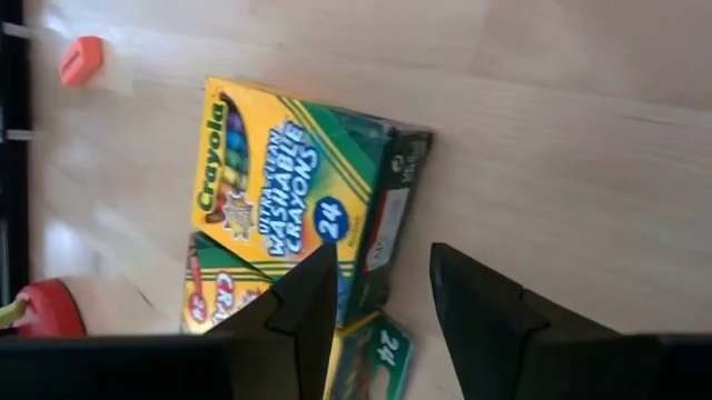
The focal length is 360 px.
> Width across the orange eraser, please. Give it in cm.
Roughly 2.4 cm
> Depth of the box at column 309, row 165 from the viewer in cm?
Roughly 12.6 cm
